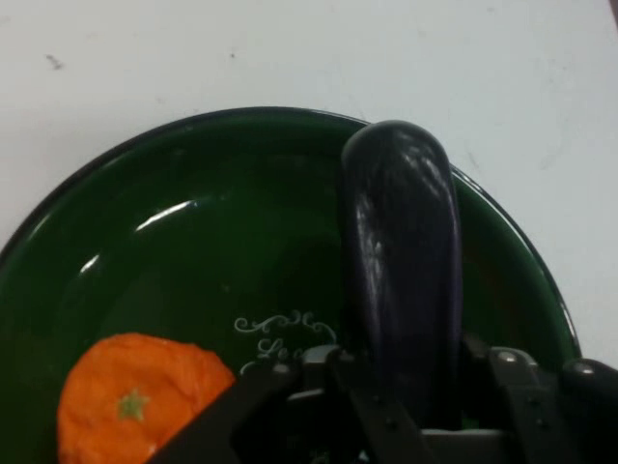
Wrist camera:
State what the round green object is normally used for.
Holding or serving food.

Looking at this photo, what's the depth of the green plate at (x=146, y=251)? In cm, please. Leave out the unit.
24.4

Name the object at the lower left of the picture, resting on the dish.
It is a round orange fruit that looks like a mandarin.

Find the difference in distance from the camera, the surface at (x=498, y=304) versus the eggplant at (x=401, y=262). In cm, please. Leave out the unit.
8.2

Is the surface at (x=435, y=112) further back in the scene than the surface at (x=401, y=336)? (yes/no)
yes

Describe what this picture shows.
A black gripper is at a dark purple eggplant over a dark green plate that also holds an orange fruit, on a white surface.

